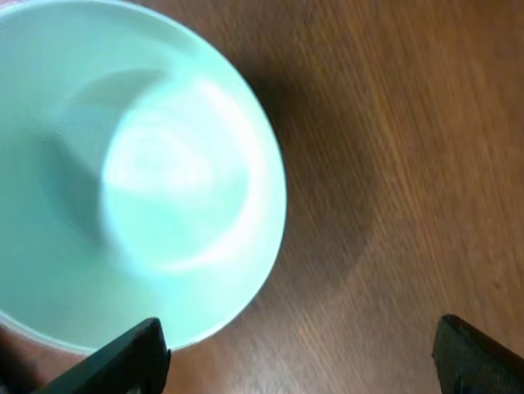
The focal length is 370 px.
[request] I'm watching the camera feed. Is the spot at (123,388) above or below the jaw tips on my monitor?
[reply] below
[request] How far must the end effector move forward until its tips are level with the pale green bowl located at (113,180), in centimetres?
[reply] 8.1cm
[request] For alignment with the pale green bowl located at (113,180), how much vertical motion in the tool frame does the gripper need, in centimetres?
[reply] 1.0cm up
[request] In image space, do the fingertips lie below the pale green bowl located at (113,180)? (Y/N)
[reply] Y
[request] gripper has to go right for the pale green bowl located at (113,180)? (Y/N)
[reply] N
